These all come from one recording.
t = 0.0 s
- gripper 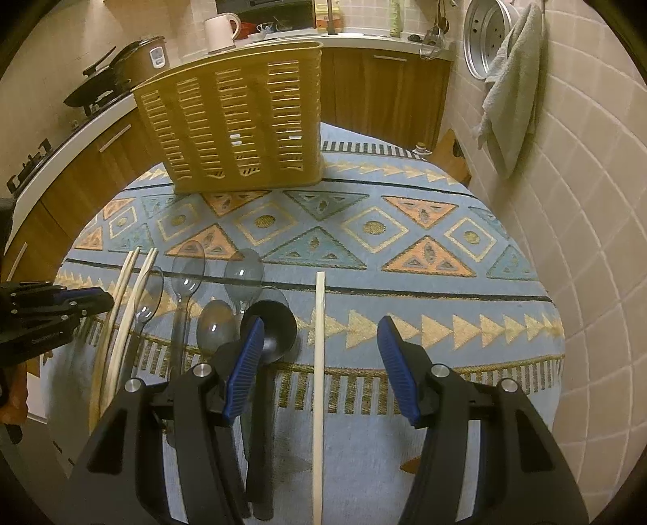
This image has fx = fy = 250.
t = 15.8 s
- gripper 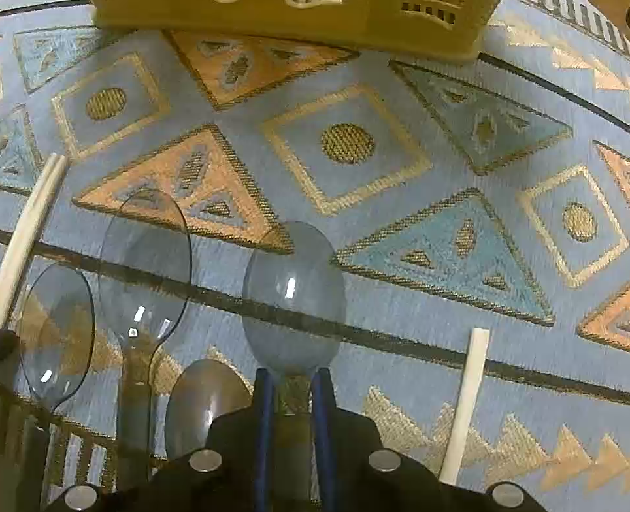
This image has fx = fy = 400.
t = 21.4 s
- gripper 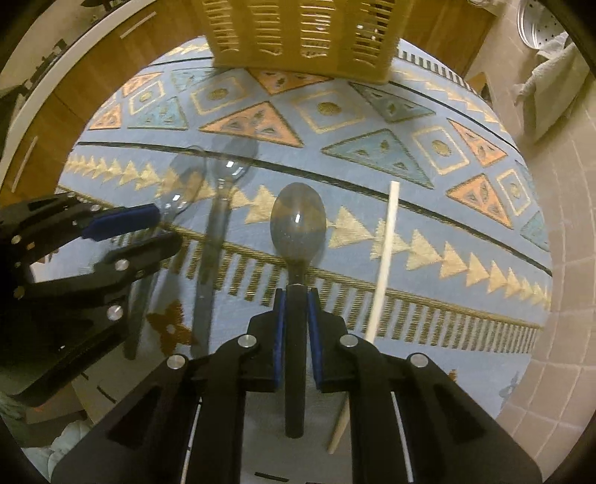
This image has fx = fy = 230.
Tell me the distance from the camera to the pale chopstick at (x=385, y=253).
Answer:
14.0 centimetres.
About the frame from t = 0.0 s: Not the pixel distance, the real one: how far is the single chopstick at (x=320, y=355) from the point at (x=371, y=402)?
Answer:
4.8 centimetres.
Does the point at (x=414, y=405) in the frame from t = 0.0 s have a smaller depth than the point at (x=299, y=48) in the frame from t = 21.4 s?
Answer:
Yes.
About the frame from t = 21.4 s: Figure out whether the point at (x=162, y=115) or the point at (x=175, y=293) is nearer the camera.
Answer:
The point at (x=175, y=293).
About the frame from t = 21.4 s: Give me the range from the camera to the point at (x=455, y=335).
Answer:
12.8 centimetres.
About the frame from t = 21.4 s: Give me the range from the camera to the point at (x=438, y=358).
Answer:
12.6 centimetres.
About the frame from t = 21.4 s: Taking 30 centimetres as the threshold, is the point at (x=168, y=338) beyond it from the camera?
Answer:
No.
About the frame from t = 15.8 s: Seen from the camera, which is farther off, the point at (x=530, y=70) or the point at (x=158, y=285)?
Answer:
The point at (x=530, y=70).
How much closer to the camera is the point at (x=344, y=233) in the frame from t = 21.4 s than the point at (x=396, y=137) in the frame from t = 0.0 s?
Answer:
96.5 centimetres.
